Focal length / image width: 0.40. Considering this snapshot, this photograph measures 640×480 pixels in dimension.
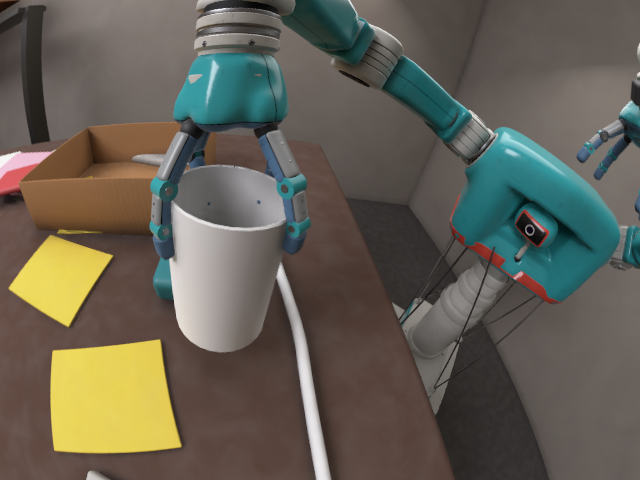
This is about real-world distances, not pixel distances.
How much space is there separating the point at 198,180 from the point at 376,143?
6.185 ft

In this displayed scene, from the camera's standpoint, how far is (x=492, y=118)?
4.338 feet

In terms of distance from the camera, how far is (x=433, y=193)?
1986 millimetres

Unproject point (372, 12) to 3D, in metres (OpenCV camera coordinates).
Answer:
(0.340, -1.474, 1.174)

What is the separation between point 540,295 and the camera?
19.20 inches

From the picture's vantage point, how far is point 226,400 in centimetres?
24.0

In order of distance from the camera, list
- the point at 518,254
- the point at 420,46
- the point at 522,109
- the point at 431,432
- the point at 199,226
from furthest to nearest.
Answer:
the point at 420,46
the point at 522,109
the point at 518,254
the point at 431,432
the point at 199,226

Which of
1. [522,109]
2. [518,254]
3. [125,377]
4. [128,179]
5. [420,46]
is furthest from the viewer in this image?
[420,46]

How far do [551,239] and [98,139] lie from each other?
3.771ft

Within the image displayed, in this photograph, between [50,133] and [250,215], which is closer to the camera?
[250,215]

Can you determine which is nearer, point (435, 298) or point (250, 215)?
point (250, 215)

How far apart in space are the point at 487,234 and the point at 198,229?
2.039 ft

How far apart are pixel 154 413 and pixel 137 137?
2.092 feet

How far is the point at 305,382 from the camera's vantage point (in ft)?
0.880

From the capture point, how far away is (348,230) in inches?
21.19

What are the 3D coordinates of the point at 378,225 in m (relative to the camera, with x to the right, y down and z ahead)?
(0.455, -0.113, 1.955)

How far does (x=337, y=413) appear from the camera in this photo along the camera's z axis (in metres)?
0.257

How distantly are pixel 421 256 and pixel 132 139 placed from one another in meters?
1.815

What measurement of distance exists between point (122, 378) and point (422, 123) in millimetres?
2194

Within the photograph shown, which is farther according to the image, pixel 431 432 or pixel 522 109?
pixel 522 109

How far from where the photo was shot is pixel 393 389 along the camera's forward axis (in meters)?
0.293

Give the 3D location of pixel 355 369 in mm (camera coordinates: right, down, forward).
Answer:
(47, 172, 308)

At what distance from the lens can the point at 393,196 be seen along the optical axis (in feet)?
7.374
